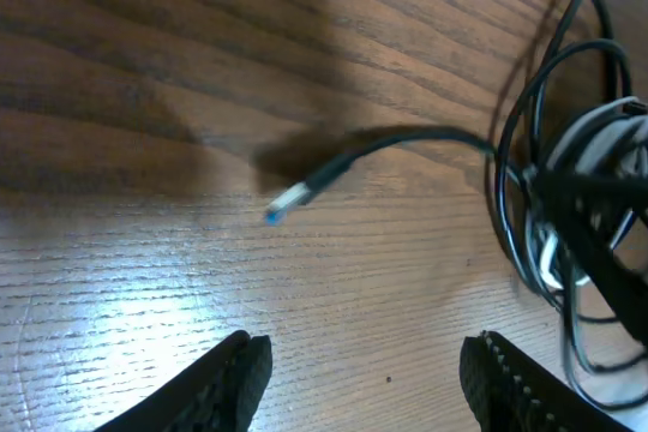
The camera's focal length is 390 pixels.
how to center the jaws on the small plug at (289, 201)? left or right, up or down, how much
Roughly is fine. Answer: Left by 1 inch, up by 1 inch.
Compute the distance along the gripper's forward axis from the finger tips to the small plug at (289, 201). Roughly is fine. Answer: 2 inches.
